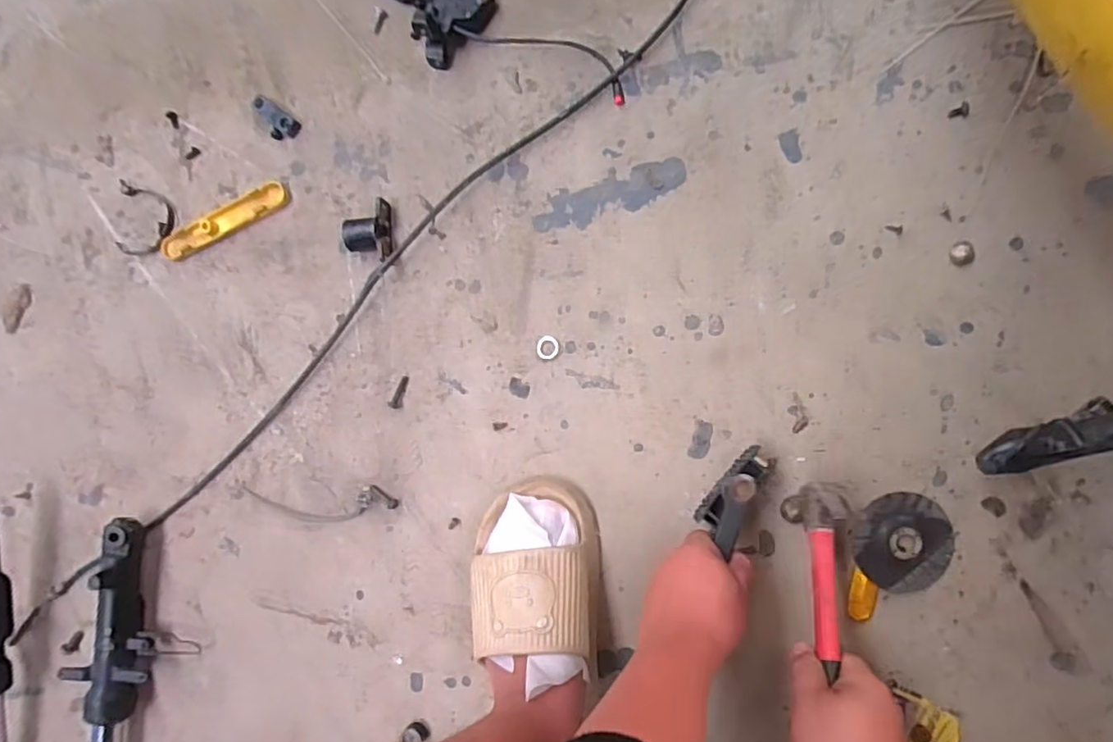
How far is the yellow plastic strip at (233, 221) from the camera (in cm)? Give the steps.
Edges: (162, 255), (288, 189)
Physical size ≈ 14.8 cm
Size in the image = √((288 - 162)² + (255 - 189)²) = 142 px
Focal length ≈ 610 px
Distance from the camera = focal length × physical size / size in the image = 610 × 14.8 / 142 = 63.6 cm
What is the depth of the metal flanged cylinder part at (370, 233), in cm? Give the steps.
Edges: (382, 197), (382, 260)
Physical size ≈ 6.2 cm
Size in the image = 260 - 197 = 63 px
Distance from the camera = focal length × physical size / size in the image = 610 × 6.2 / 63 = 60.0 cm
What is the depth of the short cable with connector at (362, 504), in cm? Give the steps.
Edges: (258, 502), (398, 499)
Physical size ≈ 14.5 cm
Size in the image = √((398 - 258)² + (502 - 499)²) = 140 px
Distance from the camera = focal length × physical size / size in the image = 610 × 14.5 / 140 = 63.2 cm
